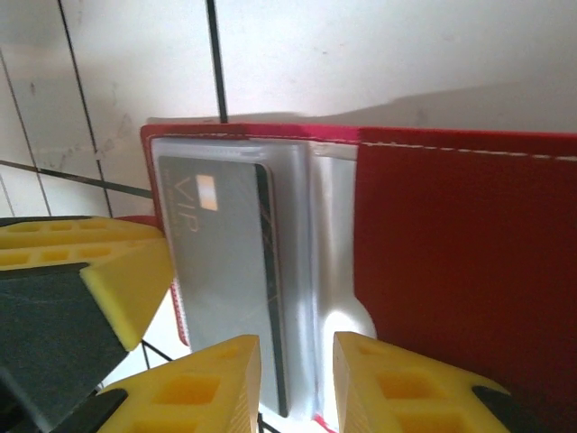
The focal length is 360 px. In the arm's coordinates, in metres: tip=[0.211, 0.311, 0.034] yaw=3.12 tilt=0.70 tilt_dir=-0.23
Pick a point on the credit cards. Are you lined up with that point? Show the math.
Credit cards: at (226, 271)
Where the gripper would land if lowered straight down: (332, 321)
Error right in the picture ≈ -0.032 m
Error up in the picture ≈ 0.010 m
Picture right, in the arm's axes = (cos(yaw), sin(yaw)) = (cos(3.12), sin(3.12)) = (-1.000, 0.022)
Picture up, in the arm's axes = (-sin(yaw), cos(yaw)) = (-0.022, -1.000)
Move = error right · picture right + error up · picture up = -0.032 · (-1.000, 0.022) + 0.010 · (-0.022, -1.000) = (0.032, -0.011) m
Goal = tip + move = (0.211, 0.311) + (0.032, -0.011) = (0.243, 0.300) m
Length of the move = √(0.032² + (-0.011)²) = 0.034 m
Lined up (within 0.02 m)? 0.034 ≥ 0.02, so no
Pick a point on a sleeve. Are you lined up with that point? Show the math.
Sleeve: at (329, 226)
Where the gripper would land if lowered straight down: (332, 321)
Error right in the picture ≈ -0.001 m
Error up in the picture ≈ 0.030 m
Picture right, in the arm's axes = (cos(yaw), sin(yaw)) = (cos(3.12), sin(3.12)) = (-1.000, 0.022)
Picture up, in the arm's axes = (-sin(yaw), cos(yaw)) = (-0.022, -1.000)
Move = error right · picture right + error up · picture up = -0.001 · (-1.000, 0.022) + 0.030 · (-0.022, -1.000) = (0.000, -0.030) m
Goal = tip + move = (0.211, 0.311) + (0.000, -0.030) = (0.211, 0.281) m
Length of the move = √(0.000² + (-0.030)²) = 0.030 m
Lined up (within 0.02 m)? 0.030 ≥ 0.02, so no
